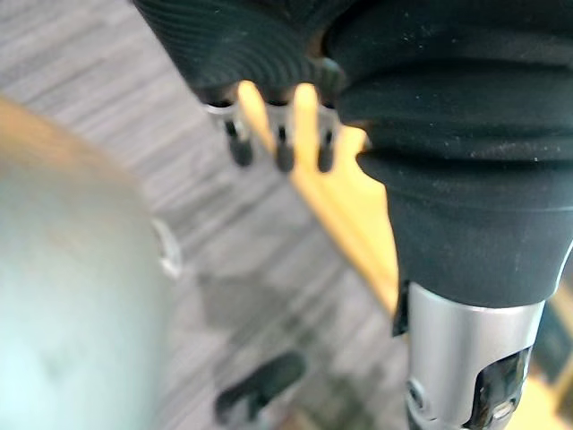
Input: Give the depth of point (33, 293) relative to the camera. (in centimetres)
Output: Looks like 10.1 cm.
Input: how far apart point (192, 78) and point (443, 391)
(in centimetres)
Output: Just about 13.1 cm.
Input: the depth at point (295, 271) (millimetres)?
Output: Its depth is about 596 mm.
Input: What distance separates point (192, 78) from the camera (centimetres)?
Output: Approximately 9.6 cm.
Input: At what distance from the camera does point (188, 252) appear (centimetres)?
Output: About 53.8 cm.
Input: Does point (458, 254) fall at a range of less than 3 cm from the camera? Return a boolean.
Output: False
